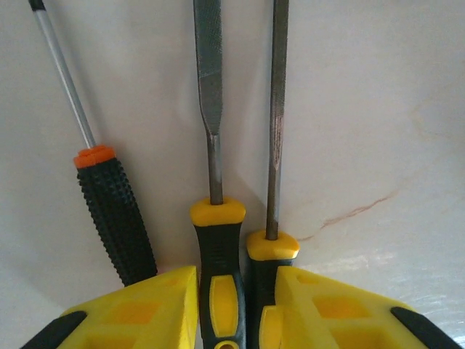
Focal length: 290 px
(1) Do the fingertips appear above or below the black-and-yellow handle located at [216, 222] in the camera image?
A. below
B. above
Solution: A
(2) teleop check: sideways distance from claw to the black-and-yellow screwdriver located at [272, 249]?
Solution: right: 0.011 meters
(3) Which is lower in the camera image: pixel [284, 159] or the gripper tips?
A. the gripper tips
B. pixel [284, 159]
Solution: A
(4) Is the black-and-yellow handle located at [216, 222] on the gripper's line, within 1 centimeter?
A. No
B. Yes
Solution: A
